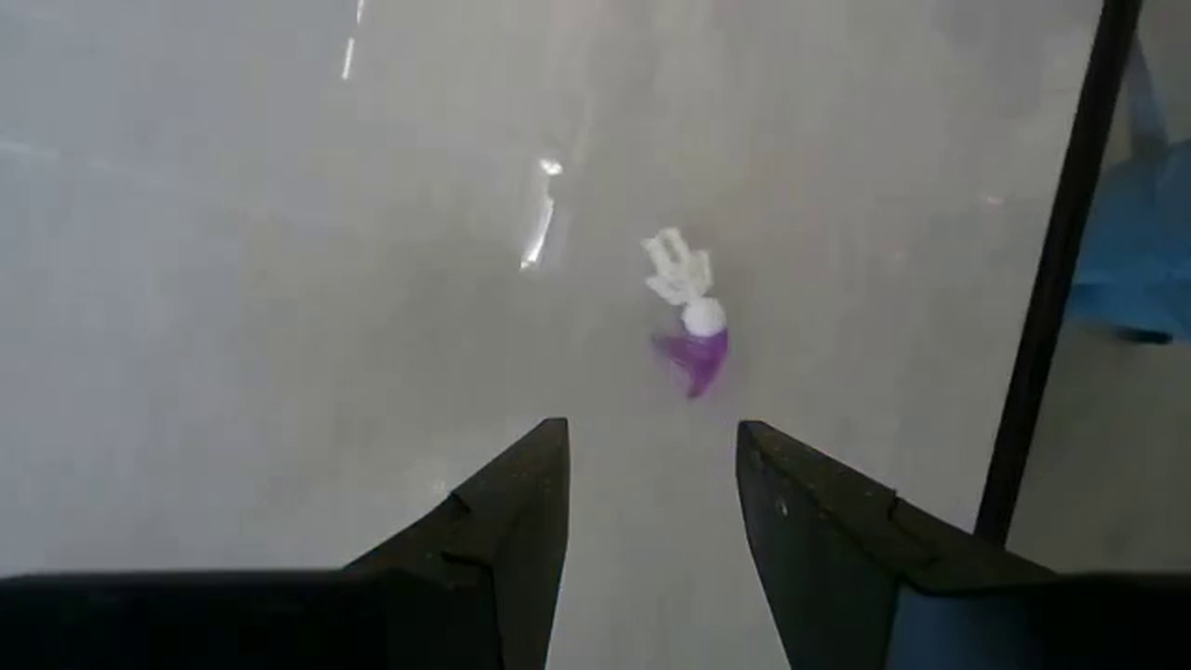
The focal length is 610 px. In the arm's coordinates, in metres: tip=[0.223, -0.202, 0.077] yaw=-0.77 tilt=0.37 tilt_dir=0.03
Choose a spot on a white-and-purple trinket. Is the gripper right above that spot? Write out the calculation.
White-and-purple trinket: pixel (702, 324)
Going straight down, the gripper lands at: (566, 382)
Gap right in the image ≈ 0.043 m
Gap up in the image ≈ 0.018 m
Image right, in the arm's axes = (cos(yaw), sin(yaw)) = (cos(-0.77), sin(-0.77)) = (0.718, -0.696)
Image up, in the arm's axes = (-sin(yaw), cos(yaw)) = (0.696, 0.718)
Move = gap right × image right + gap up × image up = 0.043 × (0.718, -0.696) + 0.018 × (0.696, 0.718) = (0.043, -0.017) m
Goal = tip + move = (0.223, -0.202) + (0.043, -0.017) = (0.266, -0.219) m
Distance to move = √(0.043² + (-0.017)²) = 0.046 m
Lined up (within 0.02 m)? 0.046 ≥ 0.02, so no
